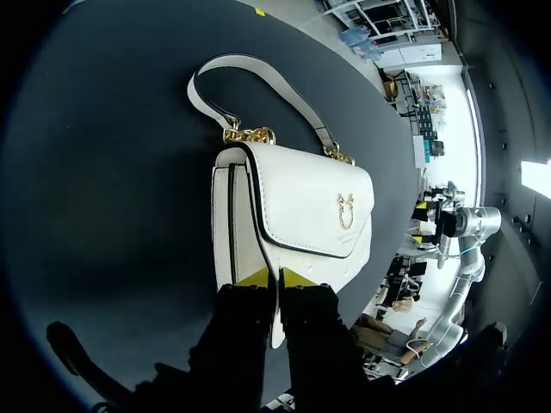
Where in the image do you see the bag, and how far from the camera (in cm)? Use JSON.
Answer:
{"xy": [302, 216], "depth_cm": 11.9}

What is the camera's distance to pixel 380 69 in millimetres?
3122

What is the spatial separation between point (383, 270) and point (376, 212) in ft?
0.995

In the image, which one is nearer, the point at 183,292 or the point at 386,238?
the point at 183,292

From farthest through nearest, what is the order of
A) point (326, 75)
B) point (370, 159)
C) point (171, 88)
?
point (370, 159) → point (326, 75) → point (171, 88)

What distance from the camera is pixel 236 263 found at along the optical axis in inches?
4.70

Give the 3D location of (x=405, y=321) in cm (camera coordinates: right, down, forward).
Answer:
(402.1, 358.2, 363.8)

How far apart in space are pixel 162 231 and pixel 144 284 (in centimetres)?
4.7

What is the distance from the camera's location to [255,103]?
16.2cm

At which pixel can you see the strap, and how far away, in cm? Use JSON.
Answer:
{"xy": [252, 64], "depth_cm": 14.2}

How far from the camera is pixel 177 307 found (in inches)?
4.85

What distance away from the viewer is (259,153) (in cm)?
10.2

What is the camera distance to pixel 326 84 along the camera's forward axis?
0.801ft

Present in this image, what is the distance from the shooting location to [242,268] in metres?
0.121

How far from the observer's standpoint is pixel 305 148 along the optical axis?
21.5 cm

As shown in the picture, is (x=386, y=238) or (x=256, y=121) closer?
(x=256, y=121)

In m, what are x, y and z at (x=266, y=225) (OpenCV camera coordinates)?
(-0.005, 0.011, 0.098)

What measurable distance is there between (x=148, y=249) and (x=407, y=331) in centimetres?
690.4

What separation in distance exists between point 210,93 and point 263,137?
64mm
